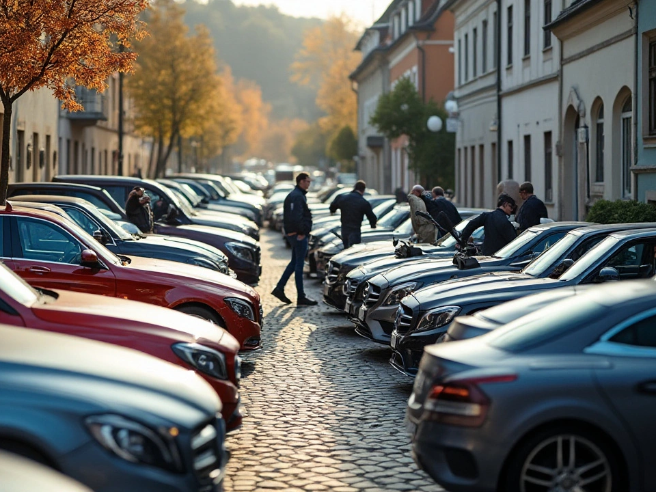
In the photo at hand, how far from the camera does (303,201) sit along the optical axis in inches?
705

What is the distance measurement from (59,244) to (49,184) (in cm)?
770

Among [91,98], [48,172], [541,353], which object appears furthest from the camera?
[91,98]

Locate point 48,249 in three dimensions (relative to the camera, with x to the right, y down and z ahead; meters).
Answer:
(-2.50, 0.03, 10.45)

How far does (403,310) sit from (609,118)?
45.8 ft

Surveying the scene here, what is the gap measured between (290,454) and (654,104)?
1487cm

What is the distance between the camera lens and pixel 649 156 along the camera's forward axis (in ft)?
68.4

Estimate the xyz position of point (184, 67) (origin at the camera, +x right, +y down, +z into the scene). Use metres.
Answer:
(-7.01, -8.72, 57.36)

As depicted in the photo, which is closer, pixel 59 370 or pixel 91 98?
pixel 59 370

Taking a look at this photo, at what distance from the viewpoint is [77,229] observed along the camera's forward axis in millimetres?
10618

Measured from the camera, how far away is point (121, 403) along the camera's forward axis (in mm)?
5032

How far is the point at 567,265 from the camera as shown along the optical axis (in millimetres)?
10766

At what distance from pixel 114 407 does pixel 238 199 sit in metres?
34.0

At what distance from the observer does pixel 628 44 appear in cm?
2199

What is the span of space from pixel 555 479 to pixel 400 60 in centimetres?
5780

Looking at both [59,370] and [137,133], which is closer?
[59,370]

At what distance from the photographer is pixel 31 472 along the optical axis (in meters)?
3.63

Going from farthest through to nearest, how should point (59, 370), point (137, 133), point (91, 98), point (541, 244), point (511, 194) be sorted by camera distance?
point (137, 133) → point (91, 98) → point (511, 194) → point (541, 244) → point (59, 370)

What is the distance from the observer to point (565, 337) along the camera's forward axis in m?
6.20

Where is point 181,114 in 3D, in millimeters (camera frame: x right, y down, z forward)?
(-7143, -6413, 57107)

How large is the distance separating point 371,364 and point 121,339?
5471 millimetres

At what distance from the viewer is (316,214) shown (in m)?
32.3

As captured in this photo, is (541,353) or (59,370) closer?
(59,370)
